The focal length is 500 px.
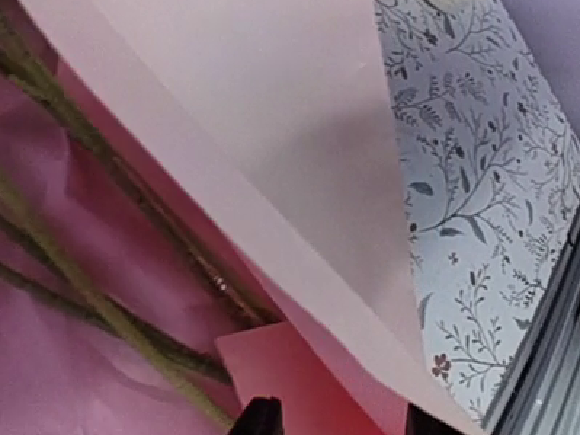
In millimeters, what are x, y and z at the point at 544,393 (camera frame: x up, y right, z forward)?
(-156, 211, 367)

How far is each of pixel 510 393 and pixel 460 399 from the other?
0.067 meters

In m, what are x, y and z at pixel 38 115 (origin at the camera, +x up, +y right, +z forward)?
(0.036, -0.097, 0.171)

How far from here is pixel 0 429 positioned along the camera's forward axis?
0.152 metres

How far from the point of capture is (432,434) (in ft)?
0.255

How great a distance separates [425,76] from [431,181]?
0.332 feet

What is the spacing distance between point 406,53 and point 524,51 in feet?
0.967

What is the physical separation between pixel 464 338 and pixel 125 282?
0.771 ft

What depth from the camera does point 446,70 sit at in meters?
0.417

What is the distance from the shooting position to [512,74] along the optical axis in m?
0.517

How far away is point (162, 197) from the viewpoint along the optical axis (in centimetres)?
19.4

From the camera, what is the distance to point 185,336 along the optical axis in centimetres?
19.8

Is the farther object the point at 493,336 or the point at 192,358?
the point at 493,336

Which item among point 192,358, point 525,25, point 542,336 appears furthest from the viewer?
point 525,25

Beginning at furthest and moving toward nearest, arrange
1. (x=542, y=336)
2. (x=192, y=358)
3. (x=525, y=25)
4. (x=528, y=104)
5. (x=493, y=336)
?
(x=525, y=25) > (x=528, y=104) > (x=542, y=336) > (x=493, y=336) > (x=192, y=358)

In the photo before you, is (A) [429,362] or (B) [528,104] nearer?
(A) [429,362]

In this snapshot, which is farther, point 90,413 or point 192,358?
point 192,358

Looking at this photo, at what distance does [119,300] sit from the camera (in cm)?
18.4

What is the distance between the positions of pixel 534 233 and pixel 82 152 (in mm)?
404

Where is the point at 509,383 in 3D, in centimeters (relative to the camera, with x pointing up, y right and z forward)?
(-13.1, 16.4, 34.1)

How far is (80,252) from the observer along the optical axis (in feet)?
0.575

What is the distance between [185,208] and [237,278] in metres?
0.037

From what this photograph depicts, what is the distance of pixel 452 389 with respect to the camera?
30.1cm
